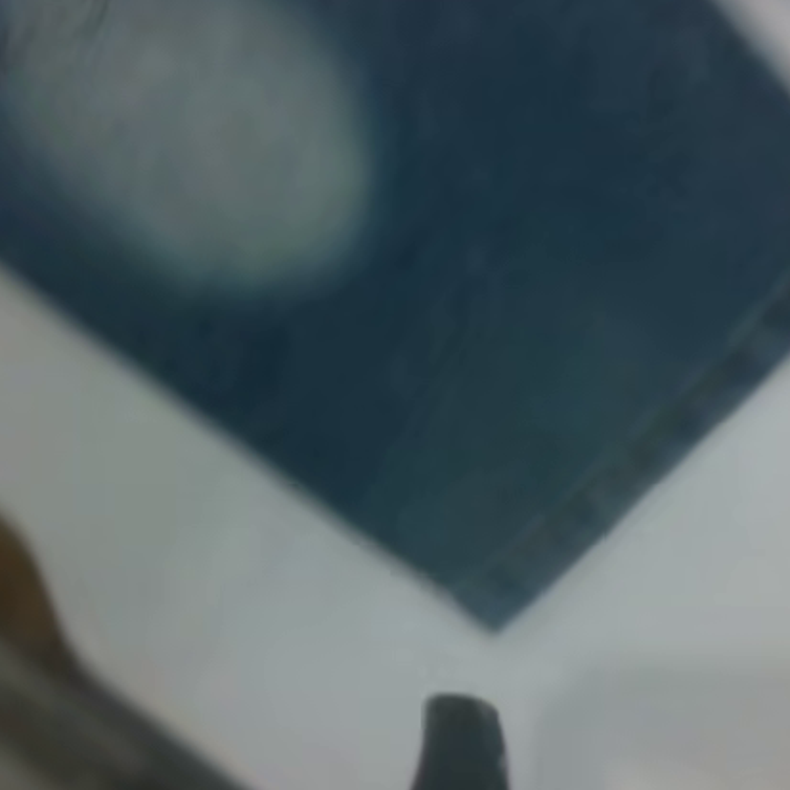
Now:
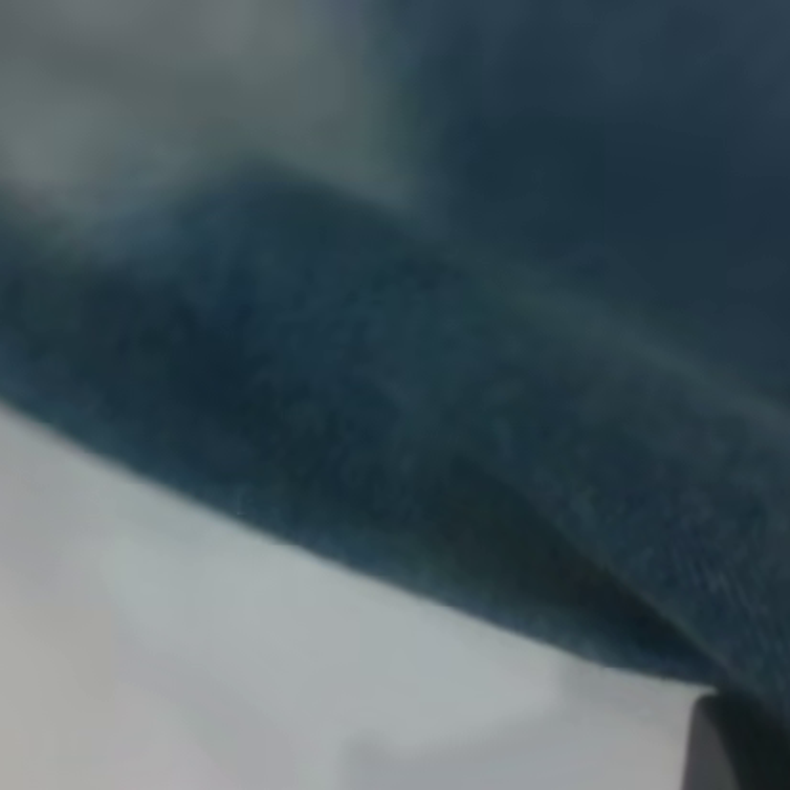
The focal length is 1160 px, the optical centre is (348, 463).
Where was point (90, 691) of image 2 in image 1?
[208, 471]
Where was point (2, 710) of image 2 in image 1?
[150, 493]
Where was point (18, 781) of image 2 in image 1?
[164, 540]
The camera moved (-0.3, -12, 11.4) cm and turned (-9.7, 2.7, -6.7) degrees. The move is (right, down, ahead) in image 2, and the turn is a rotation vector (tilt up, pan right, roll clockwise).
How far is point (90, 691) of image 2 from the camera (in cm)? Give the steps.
Same point in image 1: (208, 471)
Lens distortion: small
Without the rotation = (208, 471) rotated by (9.7, -2.7, 6.7) degrees = (161, 253)
Disparity in y = 253 - 691 = -438 px
Pixels from centre = 253 - 463 = -210 px
Depth = (focal length · move down - pixels from centre · move ahead) / disparity = (1160 · (-12) - (-210) · 11.4) / (-438) = (-13920 - (-2394)) / (-438) = -11526 / (-438) = 26.3 cm
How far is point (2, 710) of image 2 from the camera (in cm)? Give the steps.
Same point in image 1: (150, 493)
Lens distortion: small
Without the rotation = (150, 493) rotated by (9.7, -2.7, 6.7) degrees = (100, 268)
Disparity in y = 268 - 710 = -442 px
Pixels from centre = 268 - 463 = -195 px
Depth = (focal length · move down - pixels from centre · move ahead) / disparity = (1160 · (-12) - (-195) · 11.4) / (-442) = (-13920 - (-2223)) / (-442) = -11697 / (-442) = 26.5 cm
